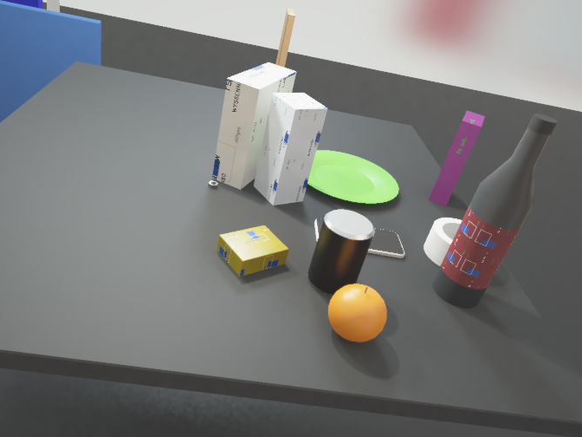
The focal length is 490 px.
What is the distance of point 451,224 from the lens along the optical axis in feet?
2.976

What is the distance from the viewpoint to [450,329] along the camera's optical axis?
2.379 feet

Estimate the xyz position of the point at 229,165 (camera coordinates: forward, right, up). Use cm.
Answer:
(92.0, -11.7, 10.0)

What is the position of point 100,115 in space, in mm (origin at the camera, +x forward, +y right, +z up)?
(1079, -424, 229)

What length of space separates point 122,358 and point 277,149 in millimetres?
460

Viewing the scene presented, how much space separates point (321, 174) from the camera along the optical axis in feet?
3.477

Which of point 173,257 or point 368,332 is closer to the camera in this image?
point 368,332

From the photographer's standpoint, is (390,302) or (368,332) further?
(390,302)

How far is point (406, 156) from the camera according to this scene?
1.269 m

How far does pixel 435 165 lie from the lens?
49.62 inches

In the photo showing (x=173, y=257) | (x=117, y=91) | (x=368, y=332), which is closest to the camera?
(x=368, y=332)

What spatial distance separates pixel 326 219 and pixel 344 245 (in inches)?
1.82

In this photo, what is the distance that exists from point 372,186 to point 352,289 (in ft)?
1.519

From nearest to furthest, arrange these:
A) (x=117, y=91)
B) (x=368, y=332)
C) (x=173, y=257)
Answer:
(x=368, y=332) < (x=173, y=257) < (x=117, y=91)

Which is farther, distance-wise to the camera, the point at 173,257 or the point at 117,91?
the point at 117,91

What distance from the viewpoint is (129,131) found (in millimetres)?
1044

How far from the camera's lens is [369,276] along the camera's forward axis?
791 mm

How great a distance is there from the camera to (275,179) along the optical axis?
0.890 m

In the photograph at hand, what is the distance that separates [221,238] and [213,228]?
7.1cm

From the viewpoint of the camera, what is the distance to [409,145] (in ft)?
4.407

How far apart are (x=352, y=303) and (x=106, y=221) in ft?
1.327

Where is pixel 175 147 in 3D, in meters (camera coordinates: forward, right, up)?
(1.025, -0.244, 0.149)

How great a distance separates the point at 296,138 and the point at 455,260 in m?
0.328
